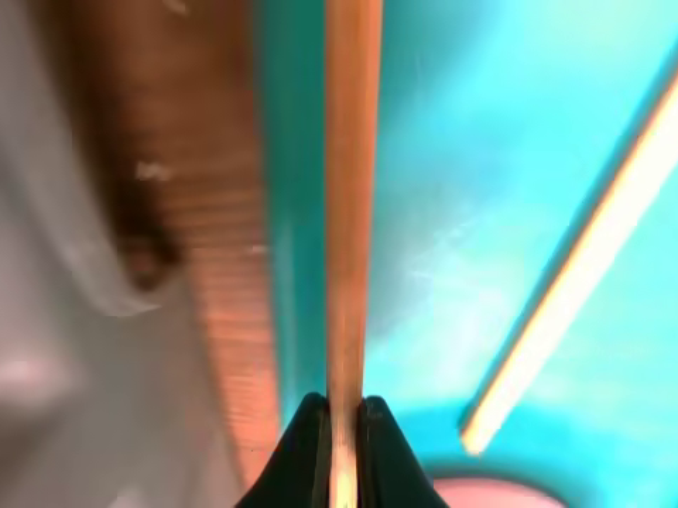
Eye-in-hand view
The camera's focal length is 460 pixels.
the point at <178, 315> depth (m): 0.141
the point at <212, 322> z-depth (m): 0.154
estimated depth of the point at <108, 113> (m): 0.114
